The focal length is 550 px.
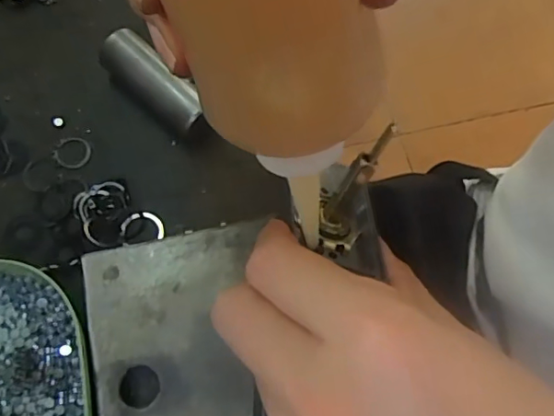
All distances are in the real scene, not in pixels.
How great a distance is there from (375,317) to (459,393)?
0.030 metres

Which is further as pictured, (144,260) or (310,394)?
(144,260)

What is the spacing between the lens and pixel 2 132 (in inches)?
13.41

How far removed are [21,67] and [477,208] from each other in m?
0.358

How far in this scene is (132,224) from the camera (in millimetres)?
324

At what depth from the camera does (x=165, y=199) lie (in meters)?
0.328

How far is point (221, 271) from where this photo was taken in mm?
295

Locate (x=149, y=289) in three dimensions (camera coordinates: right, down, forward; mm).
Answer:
(-68, 43, 291)

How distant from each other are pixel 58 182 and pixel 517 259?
0.290m

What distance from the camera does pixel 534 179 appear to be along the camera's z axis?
0.341 meters

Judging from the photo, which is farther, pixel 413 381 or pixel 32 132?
pixel 32 132

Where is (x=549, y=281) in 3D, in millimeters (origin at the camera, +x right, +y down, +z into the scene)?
(157, 42, 315)

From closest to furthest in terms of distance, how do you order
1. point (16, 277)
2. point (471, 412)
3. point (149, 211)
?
1. point (471, 412)
2. point (16, 277)
3. point (149, 211)

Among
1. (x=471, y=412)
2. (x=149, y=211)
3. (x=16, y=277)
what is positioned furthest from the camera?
(x=149, y=211)

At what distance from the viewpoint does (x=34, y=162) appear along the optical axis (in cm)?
33.5

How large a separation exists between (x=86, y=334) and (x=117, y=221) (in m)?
0.069

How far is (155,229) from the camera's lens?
0.323 metres

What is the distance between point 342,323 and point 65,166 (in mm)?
238

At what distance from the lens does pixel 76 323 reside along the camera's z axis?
0.923ft

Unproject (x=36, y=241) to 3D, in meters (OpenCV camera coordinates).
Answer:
(-0.139, 0.019, 0.317)

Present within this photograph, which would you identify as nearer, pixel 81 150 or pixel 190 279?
pixel 190 279

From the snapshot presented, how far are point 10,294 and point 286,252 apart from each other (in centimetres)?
19.1

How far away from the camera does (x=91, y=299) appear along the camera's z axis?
29.0cm
